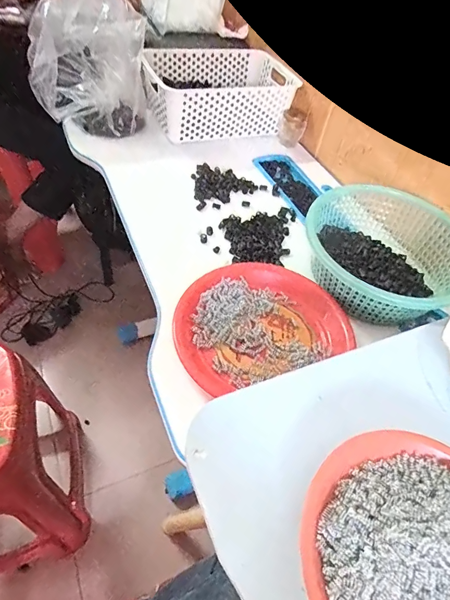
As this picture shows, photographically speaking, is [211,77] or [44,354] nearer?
[211,77]

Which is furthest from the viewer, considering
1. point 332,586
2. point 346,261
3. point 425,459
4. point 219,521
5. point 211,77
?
point 211,77

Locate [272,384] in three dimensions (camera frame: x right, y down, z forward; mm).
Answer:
(47, 84, 389)

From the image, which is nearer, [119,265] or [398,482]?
[398,482]

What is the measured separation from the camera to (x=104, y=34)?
0.69 metres

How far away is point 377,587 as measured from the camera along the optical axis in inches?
11.01

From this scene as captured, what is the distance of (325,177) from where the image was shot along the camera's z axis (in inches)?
32.16

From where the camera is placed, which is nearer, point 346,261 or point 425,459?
point 425,459

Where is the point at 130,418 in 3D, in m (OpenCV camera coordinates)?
(-0.251, 0.315, 1.029)

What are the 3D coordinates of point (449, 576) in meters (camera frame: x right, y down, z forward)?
(0.168, 0.206, 0.289)

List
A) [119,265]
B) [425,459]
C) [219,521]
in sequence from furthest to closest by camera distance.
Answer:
1. [119,265]
2. [425,459]
3. [219,521]

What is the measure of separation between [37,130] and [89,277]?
1.914ft

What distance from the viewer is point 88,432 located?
3.305ft

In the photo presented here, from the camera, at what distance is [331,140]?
77.3 centimetres

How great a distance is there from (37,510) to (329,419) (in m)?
0.61

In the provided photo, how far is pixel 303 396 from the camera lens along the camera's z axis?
38.6cm

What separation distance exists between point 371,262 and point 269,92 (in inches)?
16.47

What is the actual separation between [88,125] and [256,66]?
16.40 inches

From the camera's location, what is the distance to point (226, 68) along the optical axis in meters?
0.87

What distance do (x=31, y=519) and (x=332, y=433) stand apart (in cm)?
62.0

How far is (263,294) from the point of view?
552mm

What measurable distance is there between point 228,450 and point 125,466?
70.9 centimetres

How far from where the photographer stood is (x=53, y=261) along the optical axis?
123.6 cm
